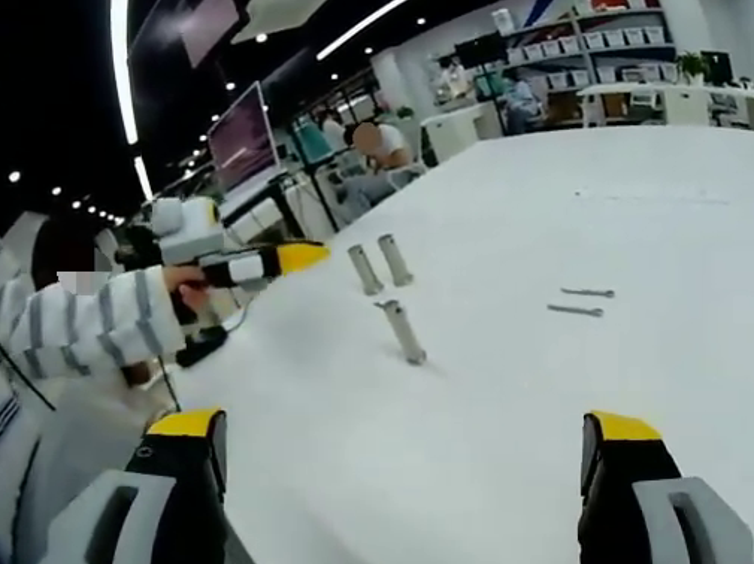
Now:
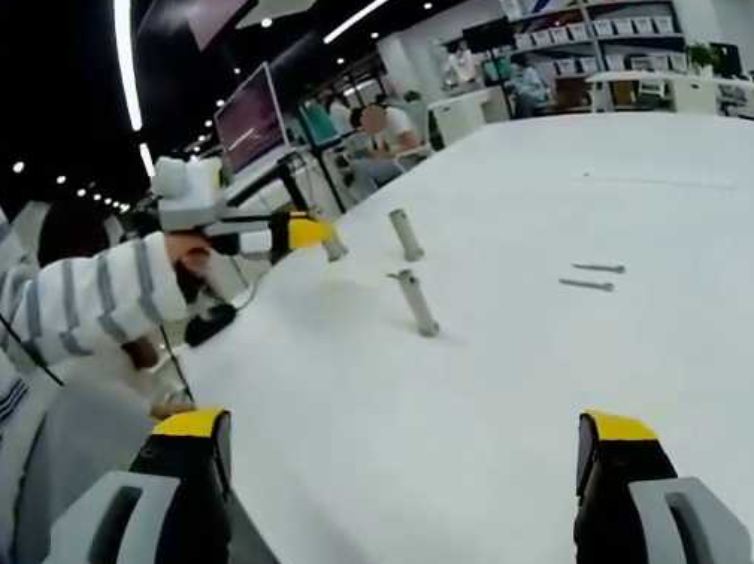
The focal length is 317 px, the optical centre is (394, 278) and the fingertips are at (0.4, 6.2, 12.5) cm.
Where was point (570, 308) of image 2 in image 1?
[558, 334]
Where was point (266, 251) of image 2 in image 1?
[257, 278]
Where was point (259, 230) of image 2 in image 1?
[249, 256]
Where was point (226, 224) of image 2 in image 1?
[219, 256]
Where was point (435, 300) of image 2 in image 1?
[422, 328]
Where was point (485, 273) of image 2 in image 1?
[473, 300]
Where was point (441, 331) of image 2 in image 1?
[428, 360]
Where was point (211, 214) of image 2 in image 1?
[205, 246]
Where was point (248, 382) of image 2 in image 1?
[239, 403]
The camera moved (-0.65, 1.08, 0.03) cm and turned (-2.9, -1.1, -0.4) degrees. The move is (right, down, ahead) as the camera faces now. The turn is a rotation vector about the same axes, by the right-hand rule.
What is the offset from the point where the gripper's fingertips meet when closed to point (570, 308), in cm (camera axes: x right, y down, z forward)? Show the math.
In image 1: (558, 334)
Lens distortion: too large to triangulate
Depth by eye ≈ 23.0 cm
Right of the camera ≈ 14.4 cm
Down from the camera ≈ 2.5 cm
Offset = (right, down, depth) - fingertips = (14.4, 2.5, 23.0) - (0.4, 6.2, 12.5) = (14.0, -3.7, 10.5) cm
If I closed now, would that point be between the fingertips? no
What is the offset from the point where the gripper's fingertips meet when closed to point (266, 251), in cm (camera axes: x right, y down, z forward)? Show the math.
In image 1: (257, 278)
Lens distortion: too large to triangulate
Depth by eye ≈ 29.3 cm
Right of the camera ≈ -12.5 cm
Down from the camera ≈ -2.6 cm
Offset = (right, down, depth) - fingertips = (-12.5, -2.6, 29.3) - (0.4, 6.2, 12.5) = (-12.9, -8.8, 16.8) cm
If I closed now, would that point be between the fingertips? no
